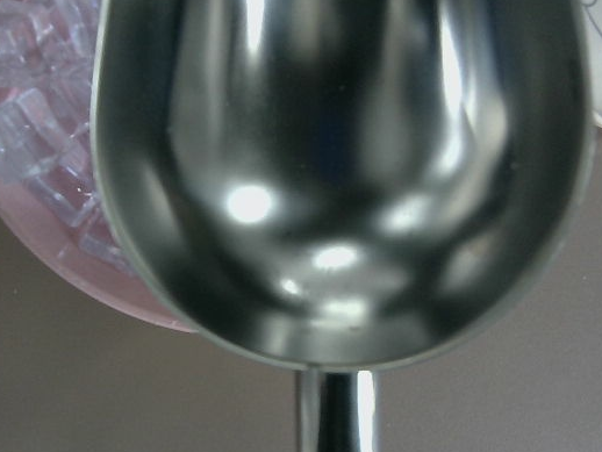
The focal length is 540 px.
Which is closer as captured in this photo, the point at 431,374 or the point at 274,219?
the point at 274,219

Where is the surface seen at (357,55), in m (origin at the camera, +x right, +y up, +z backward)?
(0.012, 0.037, -0.118)

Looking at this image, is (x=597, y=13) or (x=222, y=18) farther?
(x=597, y=13)

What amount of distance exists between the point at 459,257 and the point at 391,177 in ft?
0.08

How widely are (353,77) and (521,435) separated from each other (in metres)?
0.26

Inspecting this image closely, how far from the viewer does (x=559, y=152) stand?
121mm

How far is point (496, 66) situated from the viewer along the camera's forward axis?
0.12 metres

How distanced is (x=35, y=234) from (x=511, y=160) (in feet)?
0.51

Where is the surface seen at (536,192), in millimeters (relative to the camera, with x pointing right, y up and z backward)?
(53, 8, -122)

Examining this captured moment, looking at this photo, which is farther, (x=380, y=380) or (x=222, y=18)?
(x=380, y=380)

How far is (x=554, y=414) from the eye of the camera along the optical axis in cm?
29.8

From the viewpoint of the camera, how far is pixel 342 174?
0.12m

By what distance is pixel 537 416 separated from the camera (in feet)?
0.98

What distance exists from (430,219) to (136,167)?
6.4 centimetres

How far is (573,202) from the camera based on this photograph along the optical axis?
0.425 feet

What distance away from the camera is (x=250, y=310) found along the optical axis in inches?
4.46

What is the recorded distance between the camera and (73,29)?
0.636 feet

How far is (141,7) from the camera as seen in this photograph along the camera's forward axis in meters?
0.11

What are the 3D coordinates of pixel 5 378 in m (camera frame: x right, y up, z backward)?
(-0.153, -0.079, -0.271)

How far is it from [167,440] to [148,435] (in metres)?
0.01

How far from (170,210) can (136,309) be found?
9.3cm
